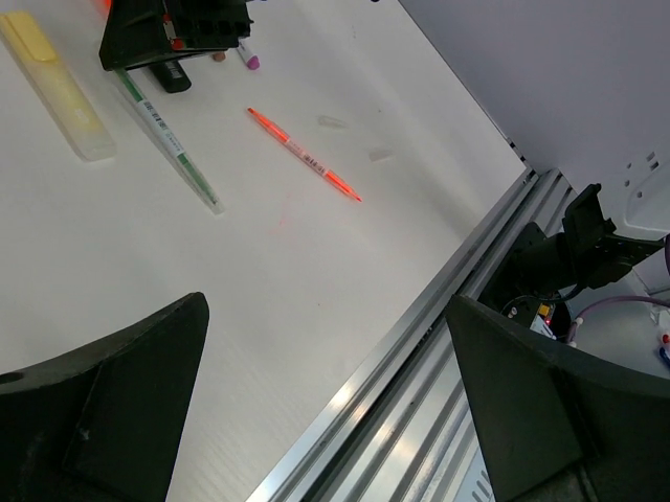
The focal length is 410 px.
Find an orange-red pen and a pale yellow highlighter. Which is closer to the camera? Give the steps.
Orange-red pen: at (264, 120), depth ~ 37.9 cm
Pale yellow highlighter: at (64, 98), depth ~ 27.9 cm
Compare the depths: 27.9 < 37.9
Closer: pale yellow highlighter
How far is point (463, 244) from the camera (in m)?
0.48
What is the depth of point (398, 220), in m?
0.43
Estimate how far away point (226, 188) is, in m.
0.33
